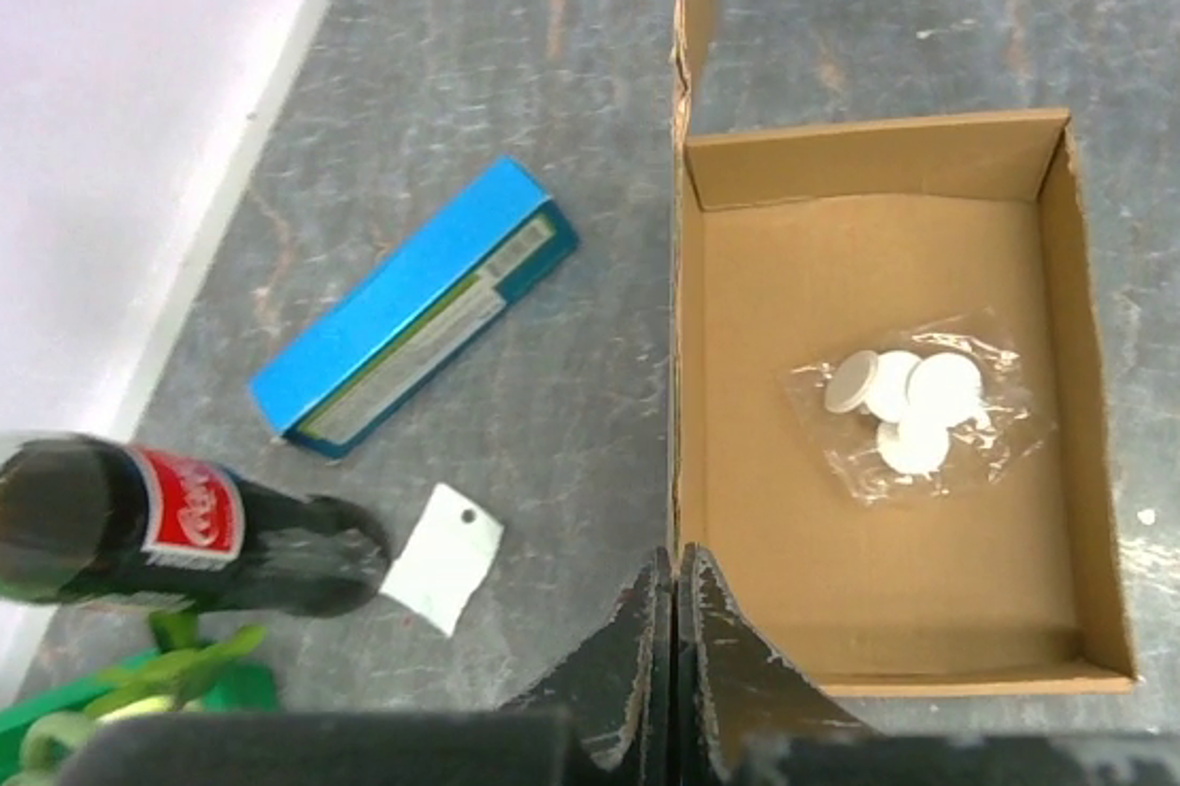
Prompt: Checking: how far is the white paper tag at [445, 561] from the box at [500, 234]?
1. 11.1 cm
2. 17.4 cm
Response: 2

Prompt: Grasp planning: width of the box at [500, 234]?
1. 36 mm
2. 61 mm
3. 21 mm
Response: 2

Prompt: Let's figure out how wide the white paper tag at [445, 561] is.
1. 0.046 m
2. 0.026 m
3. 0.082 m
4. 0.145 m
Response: 1

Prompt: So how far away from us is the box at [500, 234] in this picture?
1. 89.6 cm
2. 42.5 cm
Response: 2

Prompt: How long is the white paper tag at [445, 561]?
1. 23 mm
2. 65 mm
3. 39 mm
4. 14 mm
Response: 2

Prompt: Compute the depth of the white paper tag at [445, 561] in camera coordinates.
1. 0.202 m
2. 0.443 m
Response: 2

